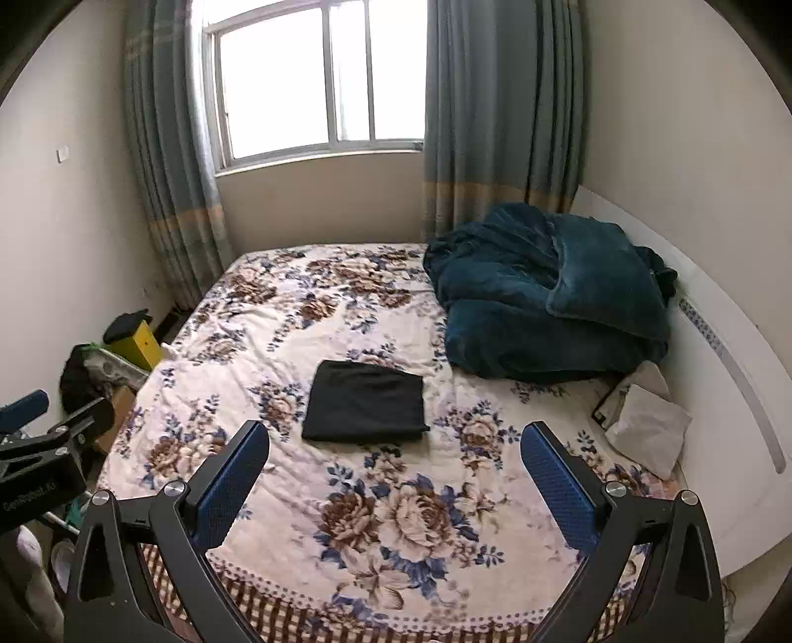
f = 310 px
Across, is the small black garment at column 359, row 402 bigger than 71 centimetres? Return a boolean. false
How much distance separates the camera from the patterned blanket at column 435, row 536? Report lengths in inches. around 20 inches
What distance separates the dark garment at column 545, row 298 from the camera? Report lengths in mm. around 714 millimetres
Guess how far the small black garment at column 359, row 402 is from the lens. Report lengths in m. around 0.75 metres
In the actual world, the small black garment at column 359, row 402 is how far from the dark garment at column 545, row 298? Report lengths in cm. around 55 centimetres
